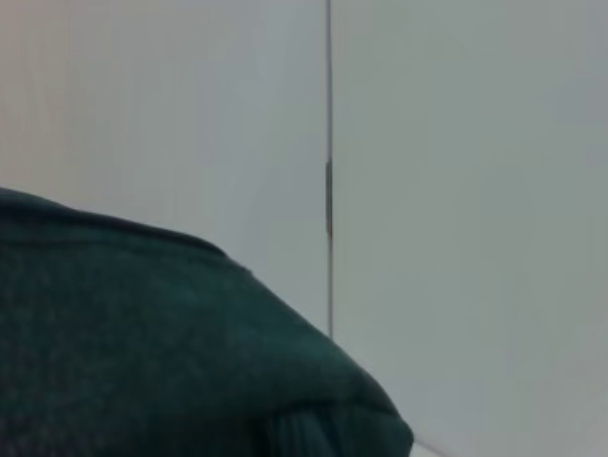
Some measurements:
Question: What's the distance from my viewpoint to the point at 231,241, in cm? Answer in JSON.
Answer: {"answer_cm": 69.1}

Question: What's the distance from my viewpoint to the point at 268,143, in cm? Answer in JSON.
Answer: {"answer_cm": 64.2}

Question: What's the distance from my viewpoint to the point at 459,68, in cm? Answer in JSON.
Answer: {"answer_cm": 46.5}

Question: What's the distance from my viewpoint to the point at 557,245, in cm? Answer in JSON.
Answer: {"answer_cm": 43.2}

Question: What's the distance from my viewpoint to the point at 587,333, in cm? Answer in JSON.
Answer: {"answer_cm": 42.8}

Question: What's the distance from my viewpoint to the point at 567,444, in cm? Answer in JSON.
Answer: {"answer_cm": 45.3}

